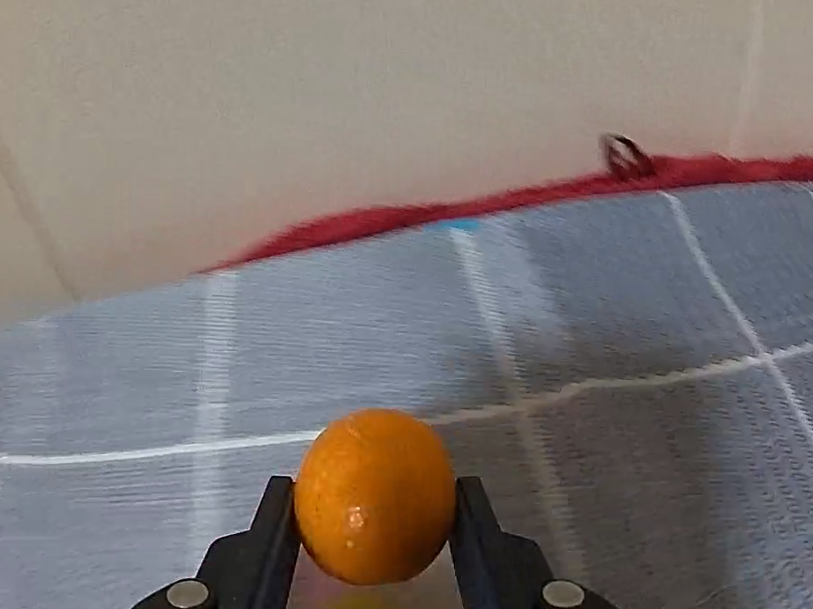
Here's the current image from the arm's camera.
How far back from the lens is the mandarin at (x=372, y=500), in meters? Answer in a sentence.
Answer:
From where the picture was taken, the mandarin at (x=372, y=500) is about 0.092 m away.
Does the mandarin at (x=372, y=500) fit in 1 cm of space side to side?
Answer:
no
